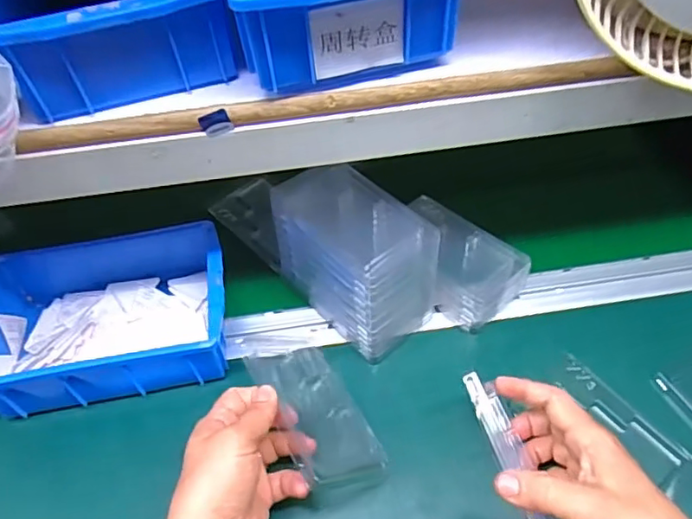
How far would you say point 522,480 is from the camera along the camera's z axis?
330 mm

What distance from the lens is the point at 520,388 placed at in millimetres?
403

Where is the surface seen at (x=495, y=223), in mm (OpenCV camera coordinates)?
(276, -66, 1045)

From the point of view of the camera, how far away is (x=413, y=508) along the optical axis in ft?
1.359

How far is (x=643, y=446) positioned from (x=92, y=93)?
45.7cm

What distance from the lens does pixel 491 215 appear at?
104.5 cm

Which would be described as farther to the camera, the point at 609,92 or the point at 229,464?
the point at 609,92

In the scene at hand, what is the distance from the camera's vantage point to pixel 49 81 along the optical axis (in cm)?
31.7

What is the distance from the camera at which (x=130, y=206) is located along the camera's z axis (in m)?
0.922

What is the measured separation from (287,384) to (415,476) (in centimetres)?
11.9

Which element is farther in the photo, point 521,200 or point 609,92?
point 521,200

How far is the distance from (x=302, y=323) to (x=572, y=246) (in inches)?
25.46

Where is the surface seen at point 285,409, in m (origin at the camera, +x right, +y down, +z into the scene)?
(-0.043, 0.107, 0.407)

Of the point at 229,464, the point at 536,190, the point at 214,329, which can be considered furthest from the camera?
the point at 536,190

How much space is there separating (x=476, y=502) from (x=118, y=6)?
1.286 ft

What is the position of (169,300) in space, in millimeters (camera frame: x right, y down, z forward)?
(-158, 37, 516)

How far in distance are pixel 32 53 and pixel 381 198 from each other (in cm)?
25.9

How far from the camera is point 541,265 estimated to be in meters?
1.028

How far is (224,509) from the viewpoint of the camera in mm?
330

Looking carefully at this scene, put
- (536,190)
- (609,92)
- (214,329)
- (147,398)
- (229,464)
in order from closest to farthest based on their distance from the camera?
(229,464) → (609,92) → (214,329) → (147,398) → (536,190)

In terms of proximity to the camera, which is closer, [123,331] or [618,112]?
[618,112]

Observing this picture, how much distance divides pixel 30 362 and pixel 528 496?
1.291ft

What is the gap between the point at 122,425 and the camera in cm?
47.4
